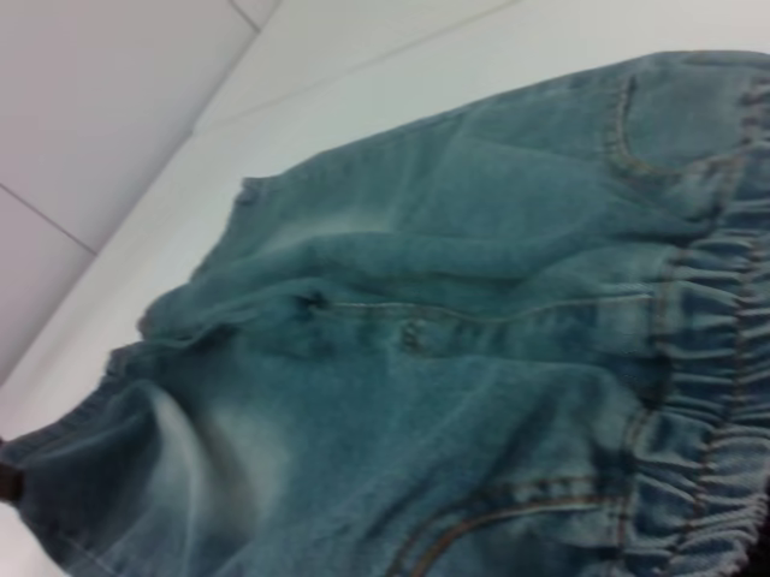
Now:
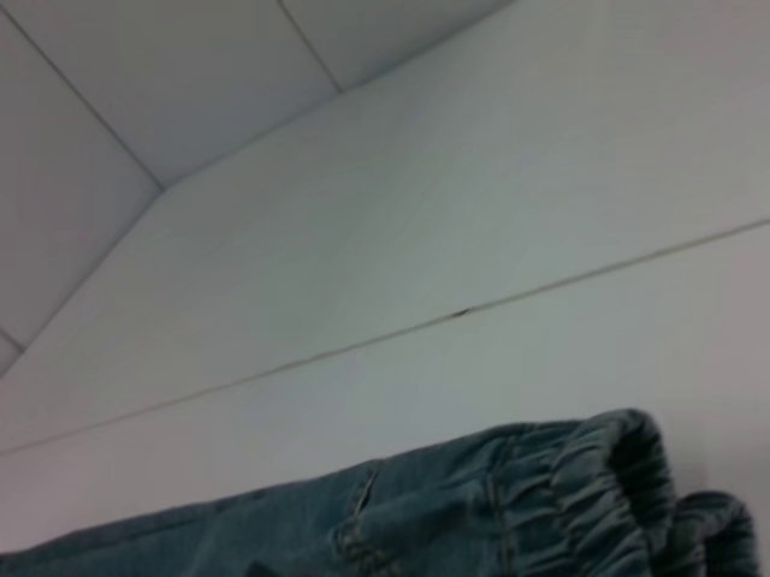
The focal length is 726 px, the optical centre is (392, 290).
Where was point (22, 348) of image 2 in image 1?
[261, 29]
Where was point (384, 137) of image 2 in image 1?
out of view
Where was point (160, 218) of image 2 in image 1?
out of view
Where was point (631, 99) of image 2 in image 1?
out of view
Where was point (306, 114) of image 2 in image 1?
out of view
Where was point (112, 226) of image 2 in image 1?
out of view
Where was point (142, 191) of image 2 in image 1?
out of view
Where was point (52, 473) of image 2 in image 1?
[305, 114]
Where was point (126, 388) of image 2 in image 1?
[363, 45]
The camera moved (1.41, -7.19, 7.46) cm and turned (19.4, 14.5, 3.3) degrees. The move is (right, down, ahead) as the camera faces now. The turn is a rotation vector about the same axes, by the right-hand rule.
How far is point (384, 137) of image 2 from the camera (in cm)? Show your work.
In image 1: out of view, so can't triangulate
Depth by eye ≈ 75.4 cm
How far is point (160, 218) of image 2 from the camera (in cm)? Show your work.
In image 1: out of view, so can't triangulate
Depth by eye ≈ 105.7 cm
